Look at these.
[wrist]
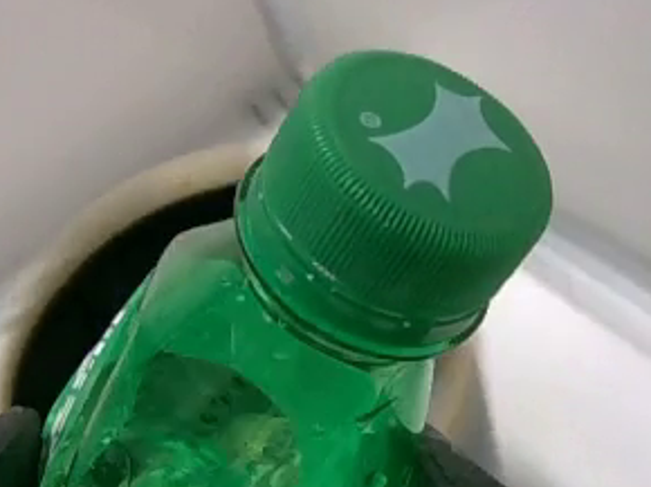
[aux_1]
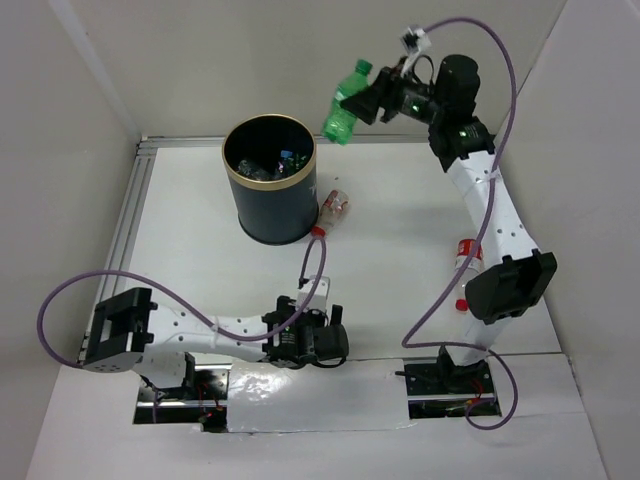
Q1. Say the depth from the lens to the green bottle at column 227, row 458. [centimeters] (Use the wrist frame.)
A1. 11.0 cm

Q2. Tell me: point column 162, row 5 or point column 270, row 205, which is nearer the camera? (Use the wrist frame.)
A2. point column 270, row 205

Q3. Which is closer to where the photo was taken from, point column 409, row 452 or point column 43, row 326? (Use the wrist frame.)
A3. point column 409, row 452

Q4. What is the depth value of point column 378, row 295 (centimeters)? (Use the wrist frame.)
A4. 9.3 cm

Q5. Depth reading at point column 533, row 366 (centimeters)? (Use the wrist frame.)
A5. 65.9 cm

